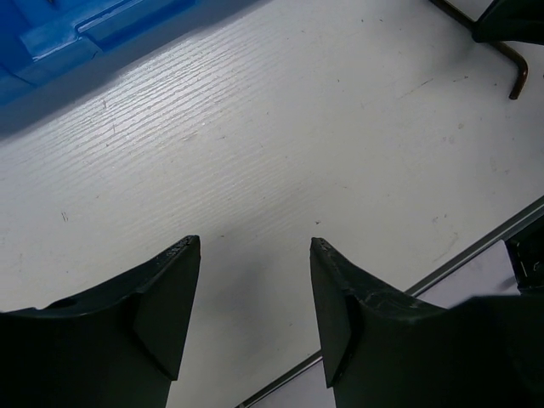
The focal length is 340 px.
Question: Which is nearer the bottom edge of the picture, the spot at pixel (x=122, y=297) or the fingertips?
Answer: the spot at pixel (x=122, y=297)

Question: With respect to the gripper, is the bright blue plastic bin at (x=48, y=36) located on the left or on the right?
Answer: left

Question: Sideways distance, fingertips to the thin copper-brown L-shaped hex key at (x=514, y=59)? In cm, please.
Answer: right: 22.7 centimetres

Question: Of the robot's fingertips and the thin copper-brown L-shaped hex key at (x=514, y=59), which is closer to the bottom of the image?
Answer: the robot's fingertips

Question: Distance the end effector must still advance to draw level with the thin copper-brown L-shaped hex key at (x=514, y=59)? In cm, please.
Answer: 20.9 centimetres

